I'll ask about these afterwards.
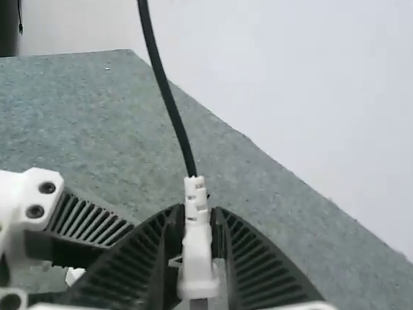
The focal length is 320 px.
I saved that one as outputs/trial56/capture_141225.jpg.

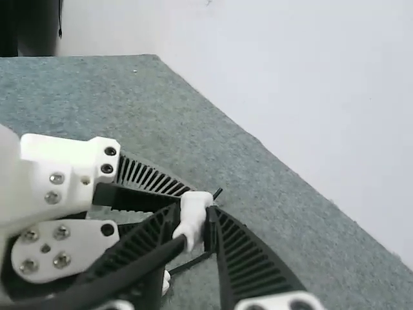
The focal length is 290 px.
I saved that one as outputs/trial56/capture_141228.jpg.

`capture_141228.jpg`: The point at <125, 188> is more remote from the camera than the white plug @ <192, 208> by 0.9 inches.
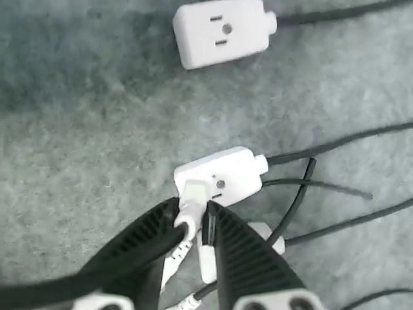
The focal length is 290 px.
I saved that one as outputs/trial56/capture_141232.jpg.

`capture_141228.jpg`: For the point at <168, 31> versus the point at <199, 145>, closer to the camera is the point at <199, 145>.
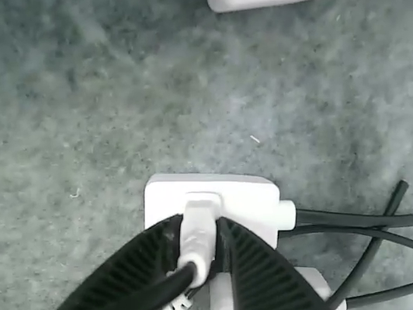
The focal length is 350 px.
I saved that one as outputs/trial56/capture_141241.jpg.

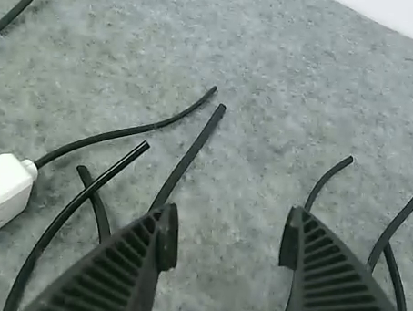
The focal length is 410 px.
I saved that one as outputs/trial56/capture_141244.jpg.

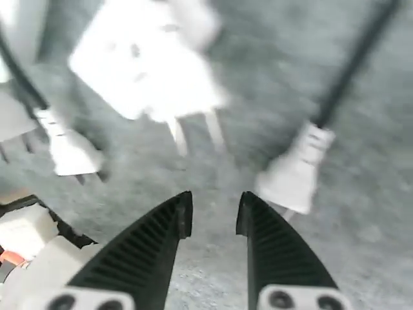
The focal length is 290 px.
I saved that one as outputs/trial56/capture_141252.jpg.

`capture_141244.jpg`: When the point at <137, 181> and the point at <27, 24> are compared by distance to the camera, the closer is the point at <137, 181>.
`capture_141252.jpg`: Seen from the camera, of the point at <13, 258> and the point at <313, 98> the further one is the point at <13, 258>.
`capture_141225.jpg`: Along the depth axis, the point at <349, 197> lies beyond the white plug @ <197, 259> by 15.3 inches.
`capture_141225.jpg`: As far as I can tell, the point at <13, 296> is 4.1 inches from the camera.
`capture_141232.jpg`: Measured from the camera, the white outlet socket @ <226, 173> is 6.7 inches away.
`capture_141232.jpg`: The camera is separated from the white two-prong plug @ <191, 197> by 4.8 inches.
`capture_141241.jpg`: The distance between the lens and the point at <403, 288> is 6.3 inches.
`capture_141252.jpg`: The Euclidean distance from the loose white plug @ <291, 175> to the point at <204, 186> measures 2.0 inches.
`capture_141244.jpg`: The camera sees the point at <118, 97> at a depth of 10.0 inches.
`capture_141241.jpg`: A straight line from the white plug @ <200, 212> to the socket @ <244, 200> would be 0.7 inches long.
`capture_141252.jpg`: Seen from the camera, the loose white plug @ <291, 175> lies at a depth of 4.8 inches.
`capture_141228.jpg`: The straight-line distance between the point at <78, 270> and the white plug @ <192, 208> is 1.9 inches.
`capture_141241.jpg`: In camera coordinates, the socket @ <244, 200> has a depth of 5.0 inches.
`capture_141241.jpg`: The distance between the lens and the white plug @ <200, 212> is 4.7 inches.
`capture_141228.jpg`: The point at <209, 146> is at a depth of 20.8 inches.
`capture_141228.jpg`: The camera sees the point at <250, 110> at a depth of 23.3 inches.
